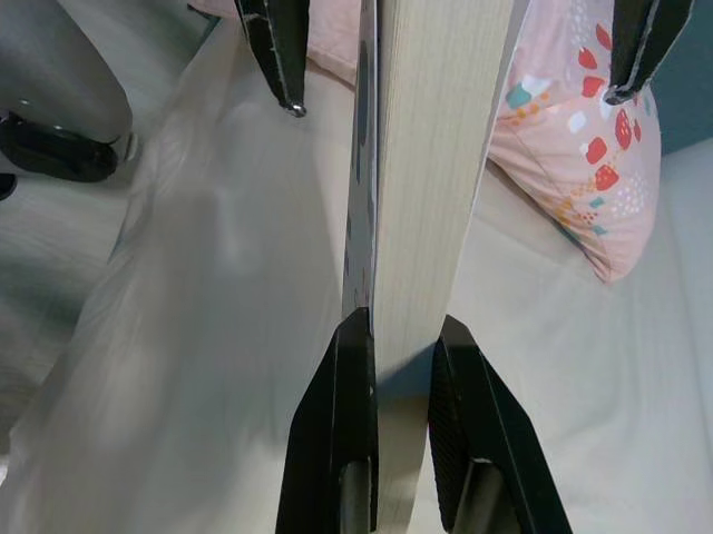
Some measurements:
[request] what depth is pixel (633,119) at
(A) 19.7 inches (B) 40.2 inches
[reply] (A)
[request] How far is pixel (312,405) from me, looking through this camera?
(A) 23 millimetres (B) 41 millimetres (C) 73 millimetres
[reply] (C)
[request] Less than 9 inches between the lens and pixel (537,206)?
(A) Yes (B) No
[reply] (B)
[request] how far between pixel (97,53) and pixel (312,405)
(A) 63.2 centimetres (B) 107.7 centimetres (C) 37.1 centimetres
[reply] (C)
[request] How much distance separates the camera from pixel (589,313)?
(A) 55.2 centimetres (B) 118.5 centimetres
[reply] (A)
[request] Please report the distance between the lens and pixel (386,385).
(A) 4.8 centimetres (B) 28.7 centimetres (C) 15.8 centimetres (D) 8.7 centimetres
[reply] (D)
